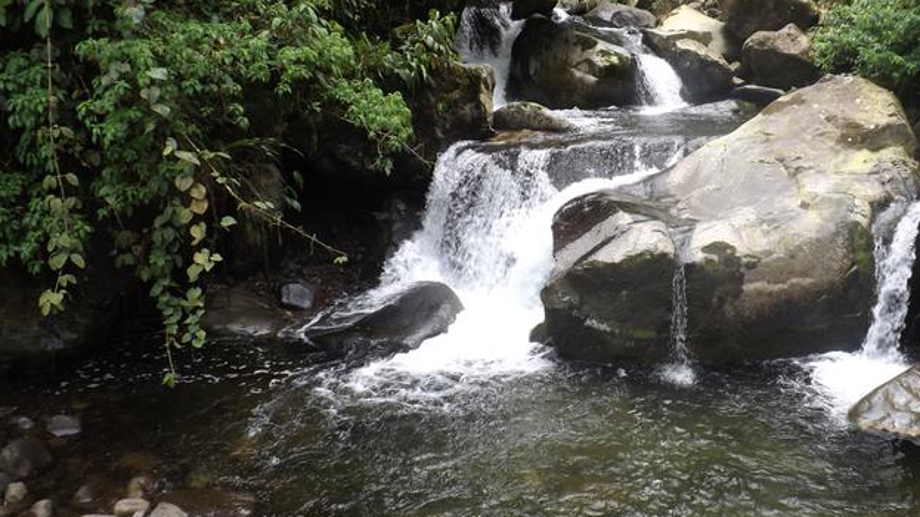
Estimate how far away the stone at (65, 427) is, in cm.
565.6
